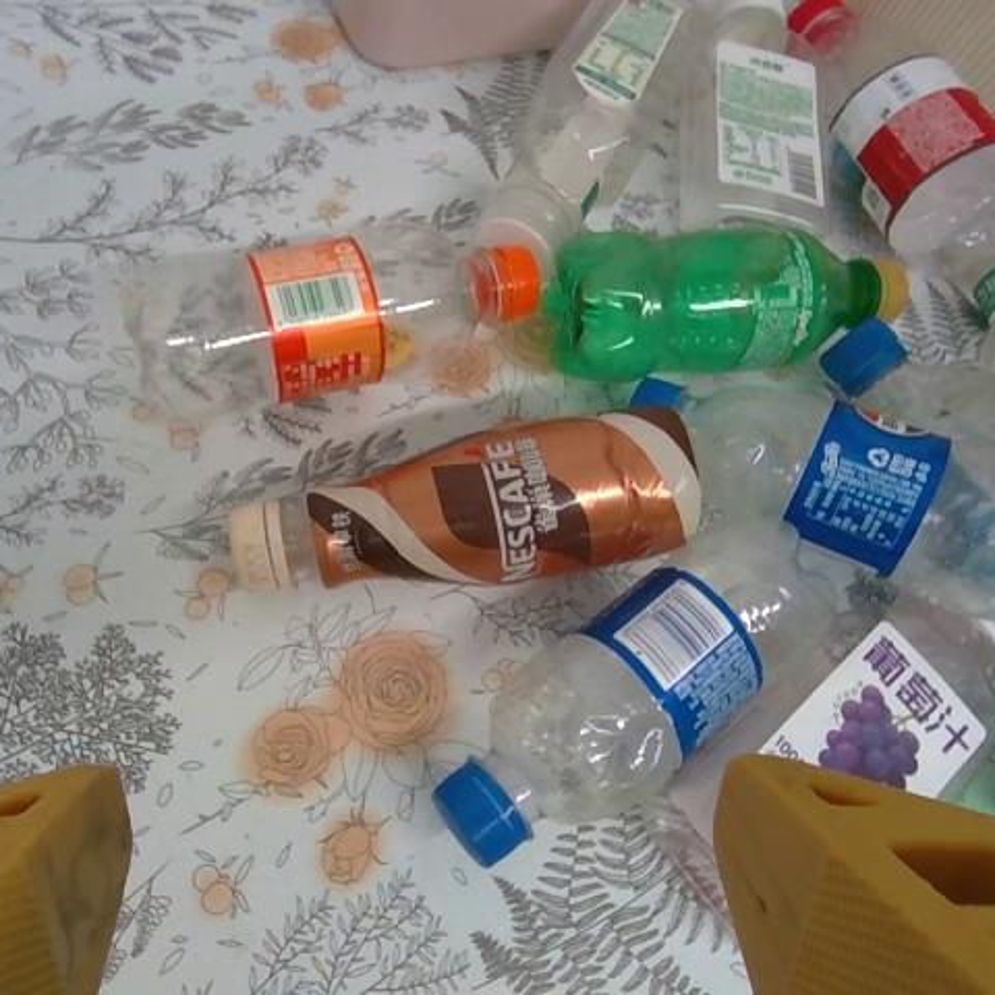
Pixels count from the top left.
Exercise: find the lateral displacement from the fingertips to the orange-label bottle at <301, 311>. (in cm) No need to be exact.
The left-right offset of the orange-label bottle at <301, 311> with respect to the end effector is 4cm left.
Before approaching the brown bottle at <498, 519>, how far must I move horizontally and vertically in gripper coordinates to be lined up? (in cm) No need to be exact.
The alignment correction needed for the brown bottle at <498, 519> in the end effector's frame is 3cm right and 5cm down.
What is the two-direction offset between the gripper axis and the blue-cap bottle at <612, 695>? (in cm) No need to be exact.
The sideways and vertical offset from the gripper's axis to the blue-cap bottle at <612, 695> is 6cm right and 10cm down.
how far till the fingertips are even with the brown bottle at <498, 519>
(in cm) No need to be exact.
Along where the gripper points, the separation between its tips and the brown bottle at <498, 519> is 18cm.
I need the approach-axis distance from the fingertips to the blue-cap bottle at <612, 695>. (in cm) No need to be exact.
In the gripper's forward direction, the gap from the tips to the blue-cap bottle at <612, 695> measures 14cm.
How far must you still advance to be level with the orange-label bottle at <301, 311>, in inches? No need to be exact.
Ignoring sideways offset, the orange-label bottle at <301, 311> is ahead of the fingertips along the tool axis by 9in.
